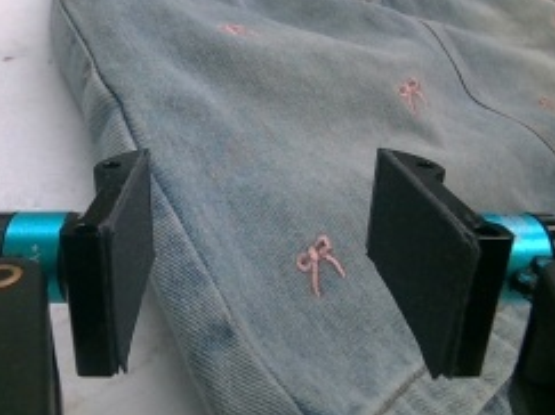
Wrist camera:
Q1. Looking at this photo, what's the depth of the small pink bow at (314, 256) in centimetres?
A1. approx. 17.7 cm

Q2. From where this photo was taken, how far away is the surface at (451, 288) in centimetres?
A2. approx. 8.6 cm

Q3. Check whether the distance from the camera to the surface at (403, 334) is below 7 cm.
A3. no

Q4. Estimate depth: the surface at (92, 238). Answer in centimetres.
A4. approx. 7.2 cm

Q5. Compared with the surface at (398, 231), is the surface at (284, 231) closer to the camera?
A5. no

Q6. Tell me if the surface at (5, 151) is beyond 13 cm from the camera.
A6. yes

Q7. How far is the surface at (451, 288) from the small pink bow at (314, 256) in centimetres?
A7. approx. 9.2 cm

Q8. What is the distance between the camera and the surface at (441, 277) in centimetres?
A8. approx. 8.9 cm

